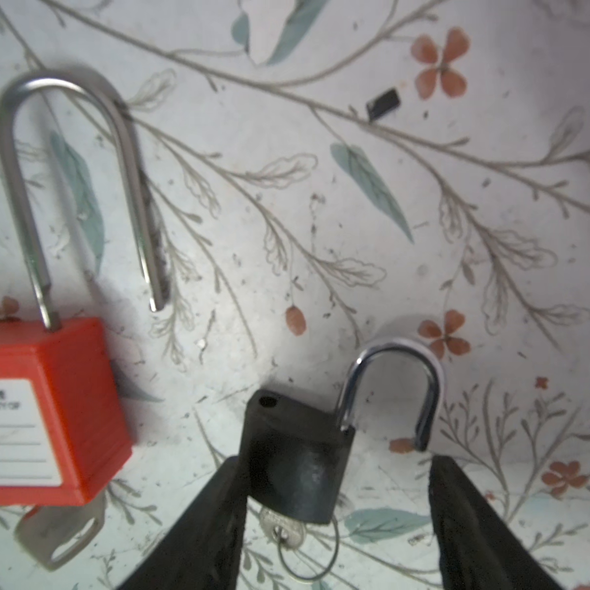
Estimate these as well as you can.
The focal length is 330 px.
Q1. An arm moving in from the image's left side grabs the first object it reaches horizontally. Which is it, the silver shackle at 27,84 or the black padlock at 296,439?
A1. The silver shackle.

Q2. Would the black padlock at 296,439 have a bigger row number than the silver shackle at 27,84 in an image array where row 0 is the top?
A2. Yes.

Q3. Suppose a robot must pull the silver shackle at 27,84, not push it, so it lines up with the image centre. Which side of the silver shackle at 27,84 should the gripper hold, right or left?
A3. Right.

